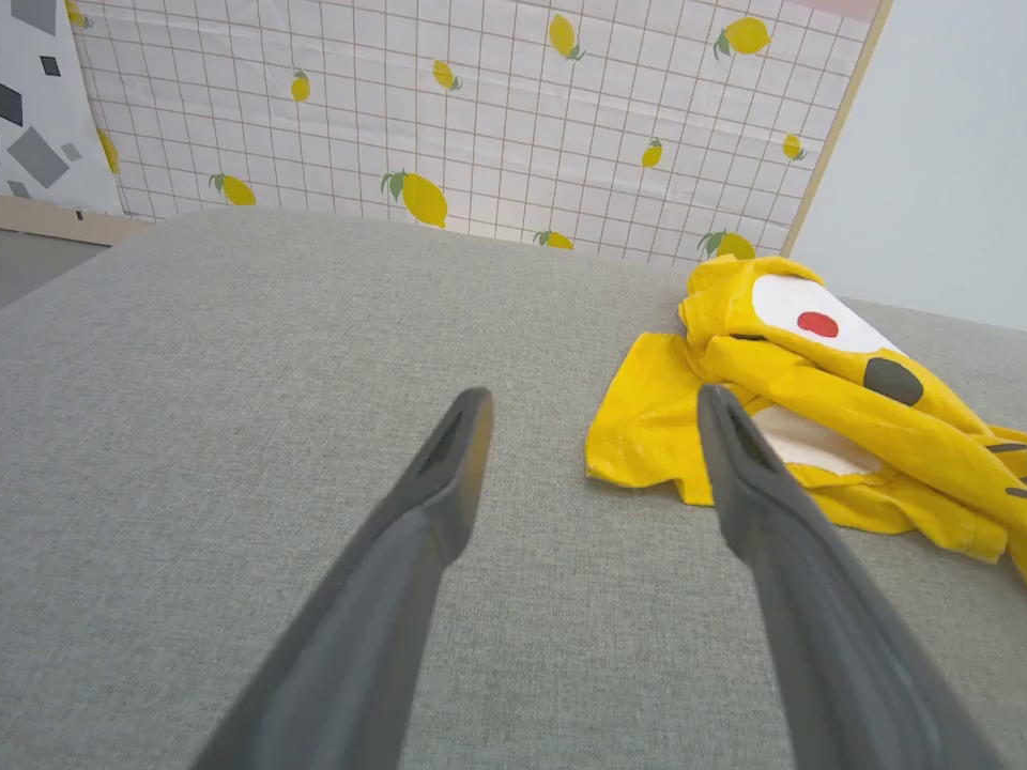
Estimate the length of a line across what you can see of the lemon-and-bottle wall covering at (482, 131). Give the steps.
Actual size: about 124.0 cm
Edges: (102, 131), (831, 131)
Size in pixels = 831 - 102 = 729 px
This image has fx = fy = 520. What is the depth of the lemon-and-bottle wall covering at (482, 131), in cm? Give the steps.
Distance = focal length * actual size / size in pixels = 520 * 124.0 / 729 = 88.4 cm
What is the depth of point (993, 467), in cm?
22.4
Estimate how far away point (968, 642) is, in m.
0.205
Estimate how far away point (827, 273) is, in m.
1.182
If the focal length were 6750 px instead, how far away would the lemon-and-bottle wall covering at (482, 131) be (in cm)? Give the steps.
Distance = focal length * actual size / size in pixels = 6750 * 124.0 / 729 = 1148.1 cm
